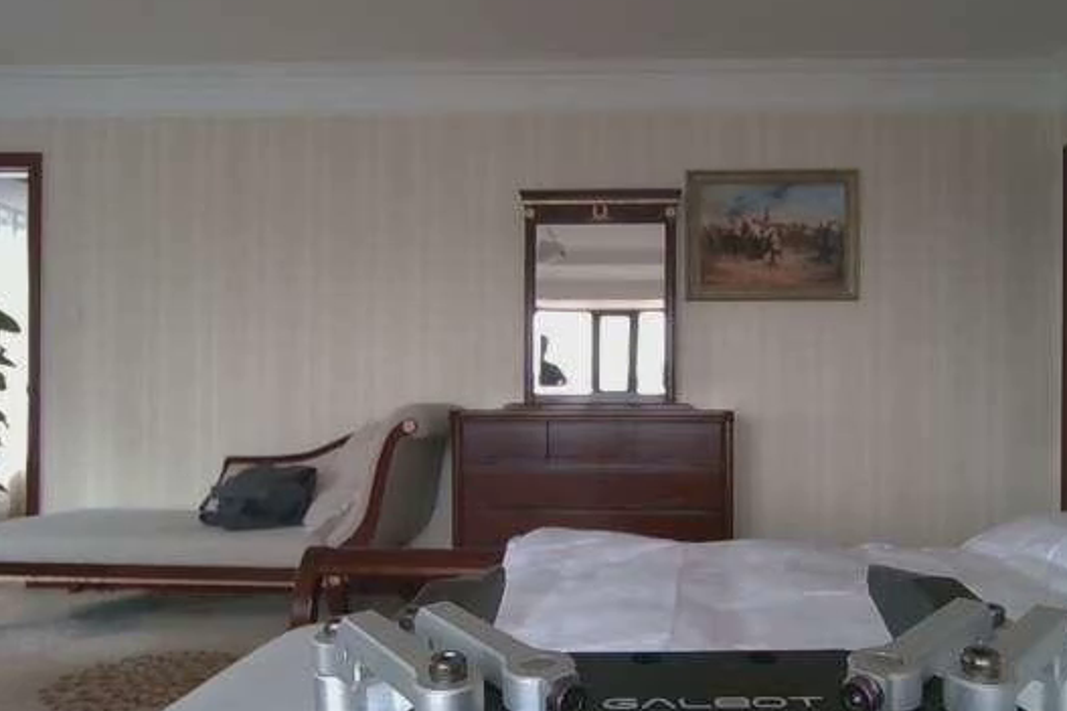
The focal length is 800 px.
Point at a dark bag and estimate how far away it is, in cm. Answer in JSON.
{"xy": [260, 495], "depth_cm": 319.5}
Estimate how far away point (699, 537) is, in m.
3.249
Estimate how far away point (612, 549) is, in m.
1.549
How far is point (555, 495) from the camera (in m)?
3.252
